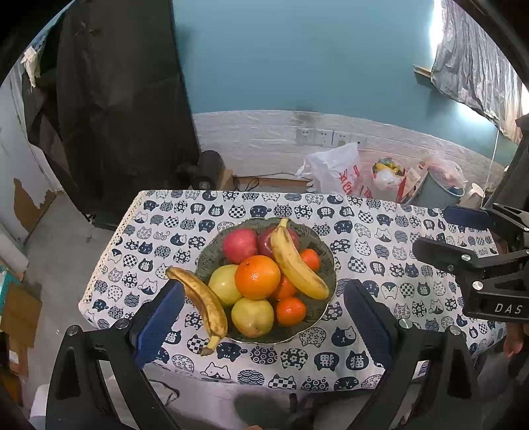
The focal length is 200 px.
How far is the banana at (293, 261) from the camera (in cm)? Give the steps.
True size ≈ 13.0 cm
Edges: (274, 228), (316, 299)
Size in the image = √((316 - 274)² + (299 - 228)²) = 82 px
Distance from the camera = focal length · true size / size in the image = 200 · 13.0 / 82 = 31.7 cm
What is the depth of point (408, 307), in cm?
29.5
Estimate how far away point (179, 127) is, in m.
0.772
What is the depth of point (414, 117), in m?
0.652
